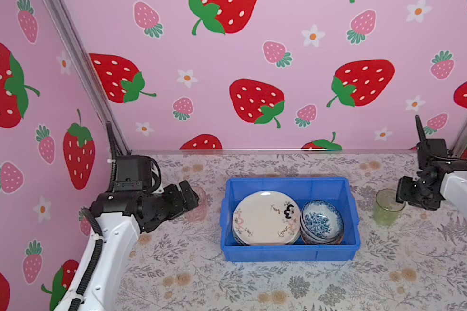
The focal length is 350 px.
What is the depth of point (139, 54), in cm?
97.7
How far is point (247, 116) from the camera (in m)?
1.170
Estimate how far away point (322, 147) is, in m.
1.275
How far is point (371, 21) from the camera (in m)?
0.928
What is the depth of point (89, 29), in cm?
93.4
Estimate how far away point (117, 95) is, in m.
1.091
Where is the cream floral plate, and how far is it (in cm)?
(261, 218), 102.2 cm
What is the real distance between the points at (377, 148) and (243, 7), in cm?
67.9
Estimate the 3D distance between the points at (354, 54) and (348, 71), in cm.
5.9
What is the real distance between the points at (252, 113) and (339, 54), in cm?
33.4
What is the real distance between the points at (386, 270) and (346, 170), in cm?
38.1
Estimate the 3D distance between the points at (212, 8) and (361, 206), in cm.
70.9
